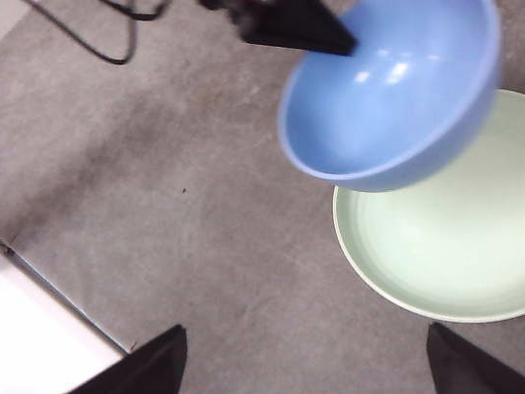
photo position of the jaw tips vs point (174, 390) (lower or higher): higher
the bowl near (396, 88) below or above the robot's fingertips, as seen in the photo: above
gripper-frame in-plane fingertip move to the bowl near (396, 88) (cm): right: 6, up: 6
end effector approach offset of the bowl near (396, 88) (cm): 20
